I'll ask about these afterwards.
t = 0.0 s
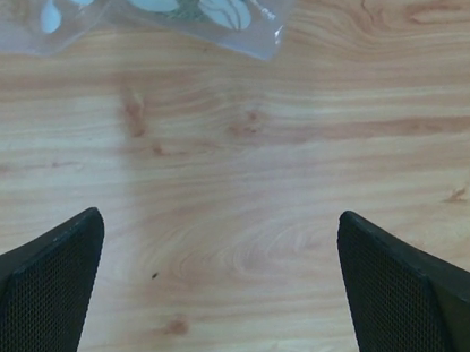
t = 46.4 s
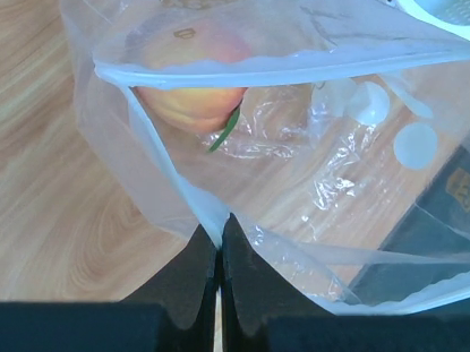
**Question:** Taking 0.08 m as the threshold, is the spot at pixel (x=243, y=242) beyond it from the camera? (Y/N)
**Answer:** Y

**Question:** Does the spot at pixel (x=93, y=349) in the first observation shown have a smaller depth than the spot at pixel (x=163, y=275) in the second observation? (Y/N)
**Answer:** N

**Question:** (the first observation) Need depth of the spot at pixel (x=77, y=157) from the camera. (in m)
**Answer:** 0.324 m

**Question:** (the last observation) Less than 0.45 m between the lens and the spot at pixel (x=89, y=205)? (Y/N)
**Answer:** Y

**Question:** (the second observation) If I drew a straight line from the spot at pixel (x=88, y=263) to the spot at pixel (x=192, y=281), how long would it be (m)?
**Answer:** 0.236 m

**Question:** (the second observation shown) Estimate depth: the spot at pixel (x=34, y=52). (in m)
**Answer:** 0.289 m

